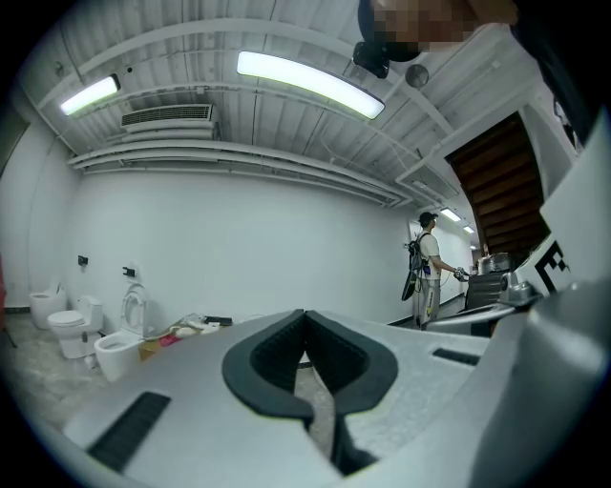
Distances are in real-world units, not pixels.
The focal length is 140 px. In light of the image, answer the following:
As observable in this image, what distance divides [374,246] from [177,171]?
337.7cm

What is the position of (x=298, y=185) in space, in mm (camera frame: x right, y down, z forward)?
(-101, -897, 2159)

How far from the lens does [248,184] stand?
6.223 feet

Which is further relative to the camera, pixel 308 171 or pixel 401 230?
pixel 401 230

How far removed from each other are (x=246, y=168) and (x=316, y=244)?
4.975 feet

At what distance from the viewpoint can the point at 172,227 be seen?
1.43m

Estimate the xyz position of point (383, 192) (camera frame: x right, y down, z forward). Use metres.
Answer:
(1.369, -0.887, 2.265)

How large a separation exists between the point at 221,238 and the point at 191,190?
856 mm

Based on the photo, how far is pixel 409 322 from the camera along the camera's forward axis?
2313 mm

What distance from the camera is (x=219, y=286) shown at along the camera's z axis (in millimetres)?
1489

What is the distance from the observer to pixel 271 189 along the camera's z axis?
199.4cm

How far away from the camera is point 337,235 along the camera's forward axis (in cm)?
216.8

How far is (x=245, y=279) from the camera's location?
1609mm

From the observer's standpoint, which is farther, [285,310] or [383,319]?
[383,319]

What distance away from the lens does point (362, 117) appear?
1.23 meters

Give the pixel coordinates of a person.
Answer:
(425,270)

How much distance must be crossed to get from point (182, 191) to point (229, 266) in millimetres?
1257

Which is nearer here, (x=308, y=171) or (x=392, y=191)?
(x=308, y=171)
